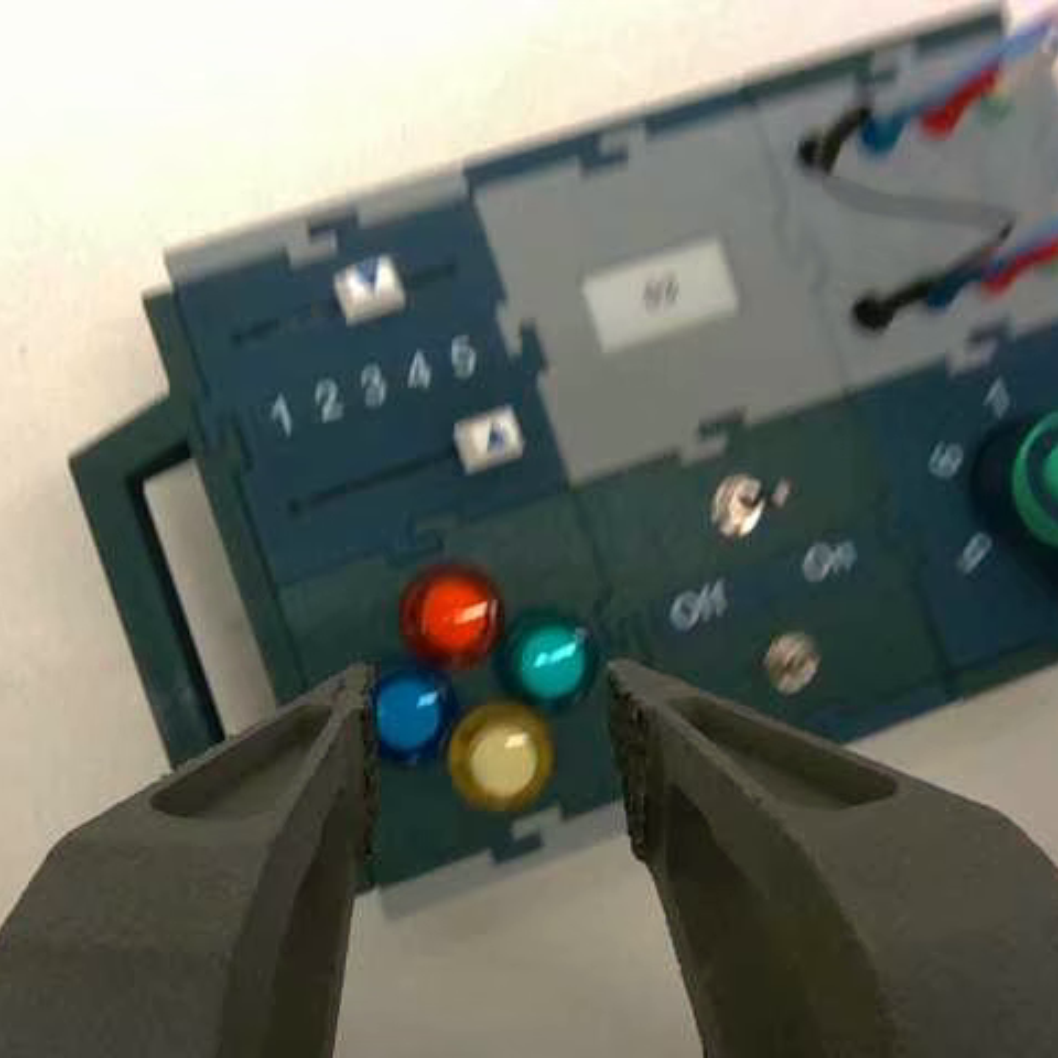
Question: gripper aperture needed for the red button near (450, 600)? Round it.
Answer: The red button near (450, 600): about 3 cm.

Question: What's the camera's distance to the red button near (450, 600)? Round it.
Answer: Approximately 29 cm.

